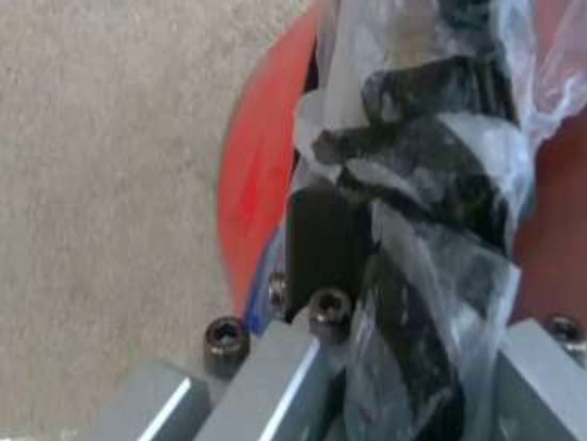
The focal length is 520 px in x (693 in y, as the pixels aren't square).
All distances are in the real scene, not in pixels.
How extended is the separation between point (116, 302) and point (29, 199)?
8.6 centimetres

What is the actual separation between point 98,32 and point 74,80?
0.037 meters

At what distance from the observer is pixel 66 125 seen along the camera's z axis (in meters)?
0.406

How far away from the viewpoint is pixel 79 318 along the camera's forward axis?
0.390 m

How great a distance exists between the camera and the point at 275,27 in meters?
0.475

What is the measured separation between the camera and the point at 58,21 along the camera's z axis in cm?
41.5

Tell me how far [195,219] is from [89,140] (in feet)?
0.310

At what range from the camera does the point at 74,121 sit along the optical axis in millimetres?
408

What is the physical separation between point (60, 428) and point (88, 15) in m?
0.240

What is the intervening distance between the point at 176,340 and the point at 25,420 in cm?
10.9

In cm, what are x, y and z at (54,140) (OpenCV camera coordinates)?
(-18.3, -4.6, 40.1)

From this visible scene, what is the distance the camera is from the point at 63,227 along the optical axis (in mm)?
395

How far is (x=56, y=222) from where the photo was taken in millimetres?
394

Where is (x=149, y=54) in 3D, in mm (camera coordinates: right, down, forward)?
(-120, -104, 434)

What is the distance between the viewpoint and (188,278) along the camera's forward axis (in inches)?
16.50

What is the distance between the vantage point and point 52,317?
1.262 feet

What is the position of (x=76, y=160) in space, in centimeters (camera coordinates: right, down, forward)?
(-16.7, -3.5, 40.4)
